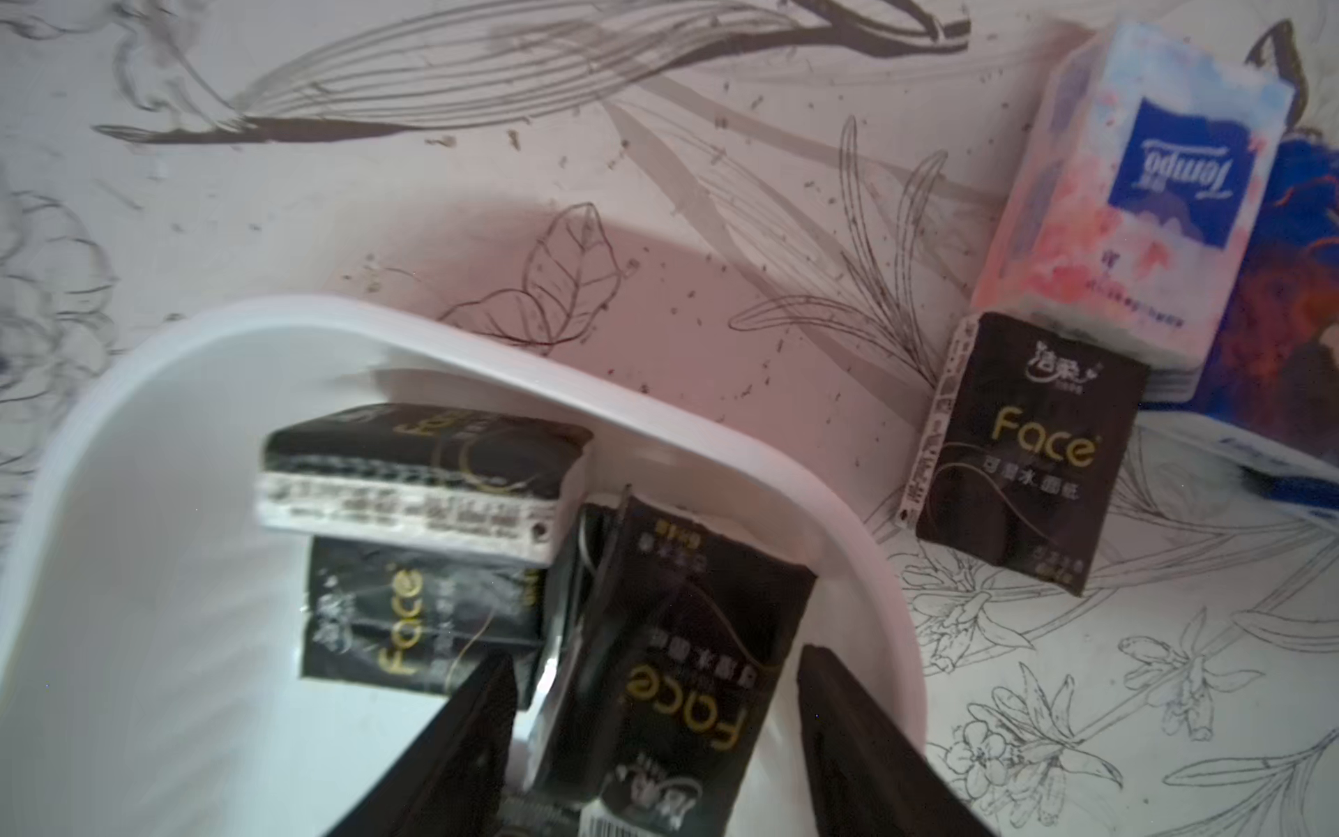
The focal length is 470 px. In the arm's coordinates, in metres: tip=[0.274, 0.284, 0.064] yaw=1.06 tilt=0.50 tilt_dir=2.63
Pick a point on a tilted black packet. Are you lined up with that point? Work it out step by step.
Tilted black packet: at (695, 578)
Where the gripper would land: (661, 668)
Error right in the picture: about 0.006 m
Error up in the picture: about 0.017 m
Picture right, in the arm's axes = (cos(yaw), sin(yaw)) = (cos(1.06), sin(1.06)) = (0.489, 0.872)
Picture up, in the arm's axes = (-sin(yaw), cos(yaw)) = (-0.872, 0.489)
Move = error right * picture right + error up * picture up = 0.006 * (0.489, 0.872) + 0.017 * (-0.872, 0.489) = (-0.012, 0.014) m
New position = tip + move = (0.274, 0.284) + (-0.012, 0.014) = (0.262, 0.298) m
Distance to move = sqrt((-0.012)^2 + 0.014^2) = 0.018 m
Lined up (within 0.02 m)? 0.018 < 0.02, so yes
